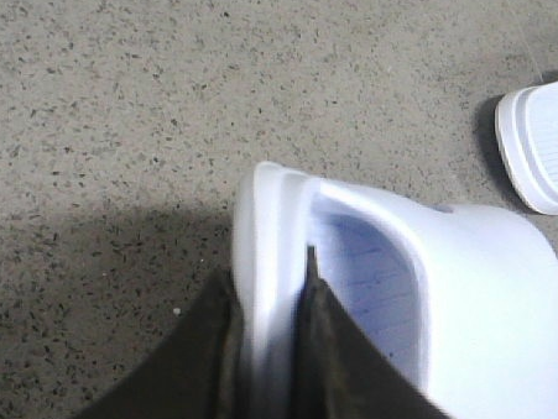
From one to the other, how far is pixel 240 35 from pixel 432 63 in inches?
5.54

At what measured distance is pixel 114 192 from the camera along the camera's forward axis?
0.242m

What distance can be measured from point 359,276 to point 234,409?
7.7 centimetres

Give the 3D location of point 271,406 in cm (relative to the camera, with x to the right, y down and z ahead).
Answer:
(-0.1, 3.5, 11.1)

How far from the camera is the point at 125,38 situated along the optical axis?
0.268 meters

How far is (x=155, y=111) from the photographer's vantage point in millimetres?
264

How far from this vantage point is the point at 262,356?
4.38 inches

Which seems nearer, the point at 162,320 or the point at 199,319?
the point at 199,319

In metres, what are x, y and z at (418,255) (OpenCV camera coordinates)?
(0.036, 0.012, 0.157)

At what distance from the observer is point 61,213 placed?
22.8 centimetres

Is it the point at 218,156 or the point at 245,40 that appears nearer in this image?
the point at 218,156

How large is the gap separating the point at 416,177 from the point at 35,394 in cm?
22.2

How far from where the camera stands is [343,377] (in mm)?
83

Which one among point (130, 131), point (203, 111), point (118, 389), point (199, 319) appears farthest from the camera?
point (203, 111)

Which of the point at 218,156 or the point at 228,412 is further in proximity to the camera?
the point at 218,156

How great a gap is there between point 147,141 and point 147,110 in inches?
0.59

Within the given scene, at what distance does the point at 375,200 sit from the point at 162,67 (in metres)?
0.153

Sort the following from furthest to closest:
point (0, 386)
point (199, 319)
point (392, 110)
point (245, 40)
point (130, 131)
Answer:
point (392, 110)
point (245, 40)
point (130, 131)
point (0, 386)
point (199, 319)

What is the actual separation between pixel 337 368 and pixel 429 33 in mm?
350

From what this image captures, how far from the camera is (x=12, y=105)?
0.231 m

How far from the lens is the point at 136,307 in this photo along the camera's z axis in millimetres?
231

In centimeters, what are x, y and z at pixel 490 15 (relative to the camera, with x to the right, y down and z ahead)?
(15.5, -14.2, 44.3)

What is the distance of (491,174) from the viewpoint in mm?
378
